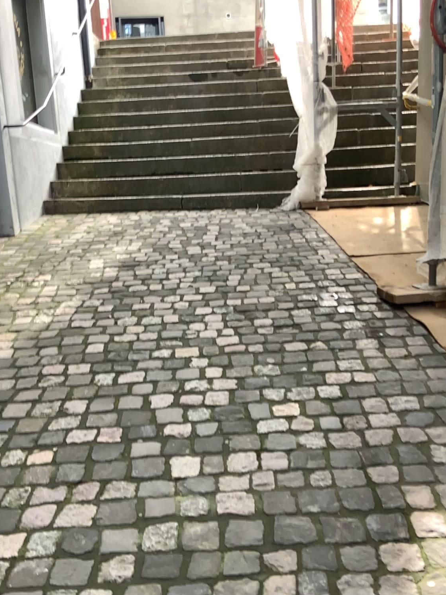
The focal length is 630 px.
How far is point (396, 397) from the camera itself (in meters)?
2.15

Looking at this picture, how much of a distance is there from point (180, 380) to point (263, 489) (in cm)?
75

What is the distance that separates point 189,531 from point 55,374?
1125 mm

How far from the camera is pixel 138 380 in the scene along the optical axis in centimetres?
241

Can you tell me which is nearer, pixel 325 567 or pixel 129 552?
pixel 325 567

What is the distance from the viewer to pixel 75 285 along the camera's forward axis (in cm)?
357

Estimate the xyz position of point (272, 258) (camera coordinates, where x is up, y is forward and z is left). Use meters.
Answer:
(0.24, 3.91, -0.31)

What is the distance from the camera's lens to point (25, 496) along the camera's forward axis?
5.76ft

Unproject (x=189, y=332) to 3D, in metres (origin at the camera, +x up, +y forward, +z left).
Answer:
(-0.16, 2.82, 0.15)

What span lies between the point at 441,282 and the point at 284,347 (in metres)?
0.99

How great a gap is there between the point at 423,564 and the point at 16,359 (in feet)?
6.05

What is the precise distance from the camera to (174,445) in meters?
1.95

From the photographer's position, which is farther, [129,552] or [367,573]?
[129,552]

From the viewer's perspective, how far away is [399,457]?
182 centimetres

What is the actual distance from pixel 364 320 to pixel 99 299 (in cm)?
137

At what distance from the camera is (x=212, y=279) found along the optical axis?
11.6 feet

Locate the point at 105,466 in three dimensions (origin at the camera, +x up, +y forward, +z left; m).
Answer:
(-0.50, 1.87, 0.35)

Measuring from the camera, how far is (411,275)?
3294 mm

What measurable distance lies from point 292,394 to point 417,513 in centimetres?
72

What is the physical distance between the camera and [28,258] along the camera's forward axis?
164 inches
